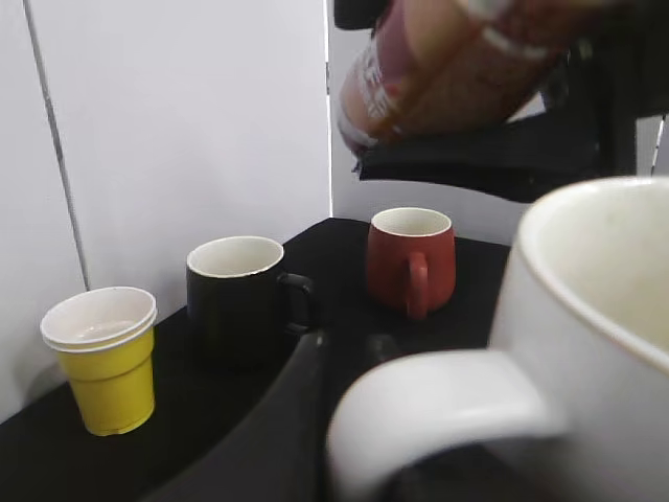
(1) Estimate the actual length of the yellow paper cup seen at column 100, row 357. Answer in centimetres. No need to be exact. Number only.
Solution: 10
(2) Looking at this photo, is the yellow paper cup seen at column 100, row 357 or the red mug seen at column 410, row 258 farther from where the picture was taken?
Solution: red mug
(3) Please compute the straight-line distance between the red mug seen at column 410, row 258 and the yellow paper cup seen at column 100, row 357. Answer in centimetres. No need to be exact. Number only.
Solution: 26
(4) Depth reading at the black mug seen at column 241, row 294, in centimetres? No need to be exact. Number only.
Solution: 40
